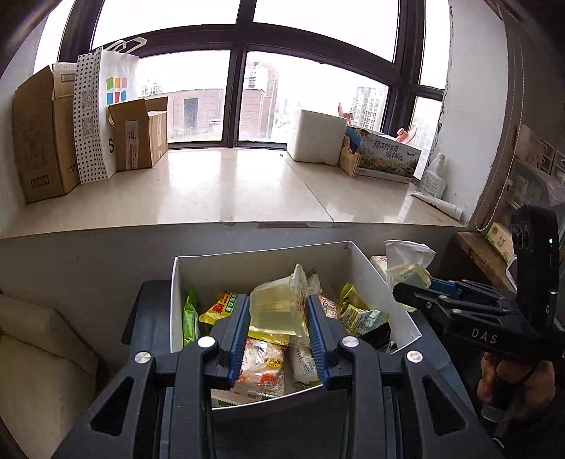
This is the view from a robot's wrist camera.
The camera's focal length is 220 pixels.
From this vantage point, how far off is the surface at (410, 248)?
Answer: 36.4 cm
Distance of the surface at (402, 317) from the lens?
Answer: 25.4 cm
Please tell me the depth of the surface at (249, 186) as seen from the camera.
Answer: 47.5 cm
